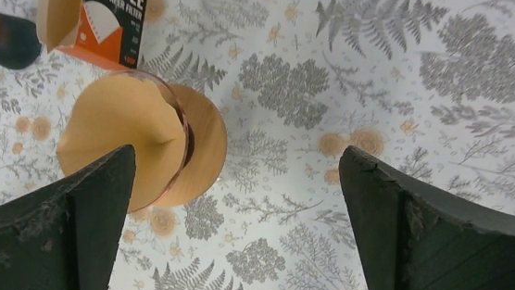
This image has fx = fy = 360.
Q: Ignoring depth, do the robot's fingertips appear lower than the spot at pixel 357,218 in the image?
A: no
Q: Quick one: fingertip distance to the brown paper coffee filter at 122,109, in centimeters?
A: 19.3 cm
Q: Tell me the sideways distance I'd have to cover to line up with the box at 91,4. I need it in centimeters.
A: 18.0 cm to the left
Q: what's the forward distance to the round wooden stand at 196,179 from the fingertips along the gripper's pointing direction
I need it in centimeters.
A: 8.7 cm
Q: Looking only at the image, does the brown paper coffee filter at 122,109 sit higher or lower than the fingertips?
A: higher
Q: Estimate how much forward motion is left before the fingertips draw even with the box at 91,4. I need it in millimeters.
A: 309 mm
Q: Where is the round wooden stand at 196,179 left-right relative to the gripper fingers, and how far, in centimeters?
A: 3.8 cm to the left
